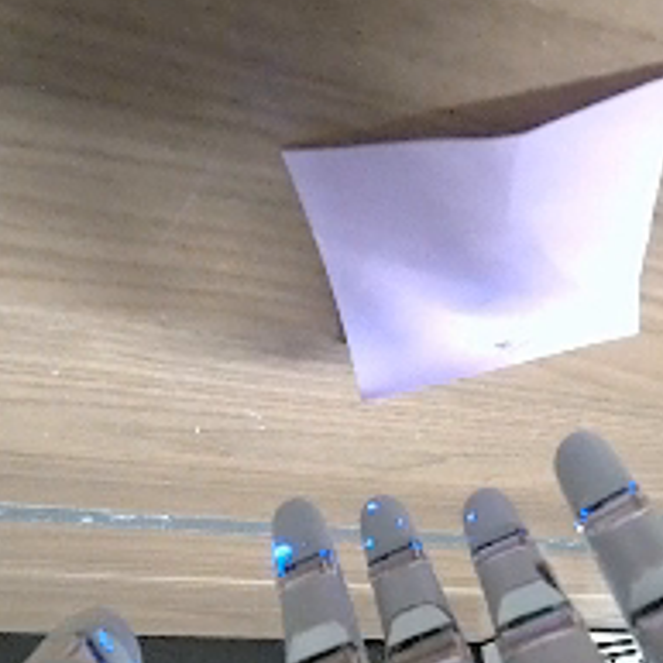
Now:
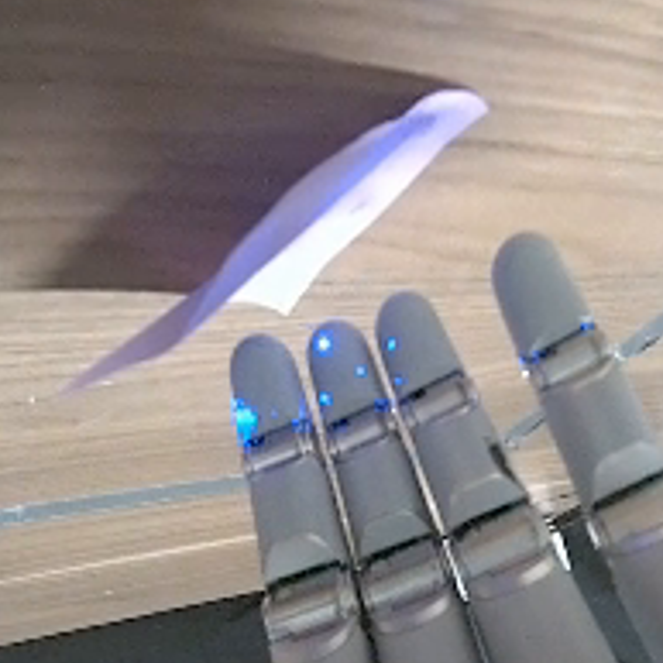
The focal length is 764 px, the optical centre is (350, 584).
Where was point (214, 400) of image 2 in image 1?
[341, 459]
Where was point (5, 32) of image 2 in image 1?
[244, 168]
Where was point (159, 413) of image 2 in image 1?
[297, 461]
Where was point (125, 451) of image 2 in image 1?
[263, 487]
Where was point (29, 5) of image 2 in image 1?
[265, 152]
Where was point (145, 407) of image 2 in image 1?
[288, 453]
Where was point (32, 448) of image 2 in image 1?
[188, 469]
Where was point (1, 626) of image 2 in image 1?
[124, 618]
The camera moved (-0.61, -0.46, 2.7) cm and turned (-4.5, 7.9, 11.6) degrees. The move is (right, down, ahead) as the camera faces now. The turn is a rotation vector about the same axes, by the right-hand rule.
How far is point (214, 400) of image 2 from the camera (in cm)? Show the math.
In image 1: (341, 459)
Lens distortion: small, but non-square pixels can throw off triangulation
Depth ≈ 25.2 cm
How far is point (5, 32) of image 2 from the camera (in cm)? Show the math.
In image 1: (244, 168)
Lens distortion: small, but non-square pixels can throw off triangulation
Depth ≈ 11.2 cm
